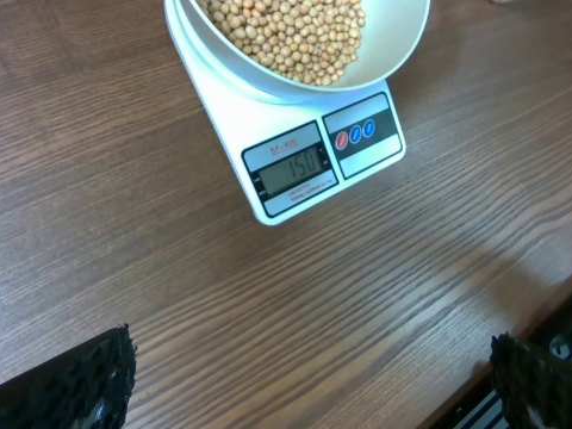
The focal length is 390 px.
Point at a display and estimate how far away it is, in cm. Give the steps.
Position in the image: (288, 173)
Edge pixels: (263, 185), (318, 157)
Apparent span = sqrt((318 - 263)^2 + (185 - 157)^2) = 62 px
Actual span: about 5.0 cm
Depth = focal length * actual span / apparent span = 390 * 5.0 / 62 = 31.5 cm
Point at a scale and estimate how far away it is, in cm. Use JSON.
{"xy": [306, 144], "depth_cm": 30.3}
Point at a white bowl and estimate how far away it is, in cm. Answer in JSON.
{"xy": [397, 17], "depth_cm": 27.2}
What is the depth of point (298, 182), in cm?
30.3
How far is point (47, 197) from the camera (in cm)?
24.8
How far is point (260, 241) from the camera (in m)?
0.307
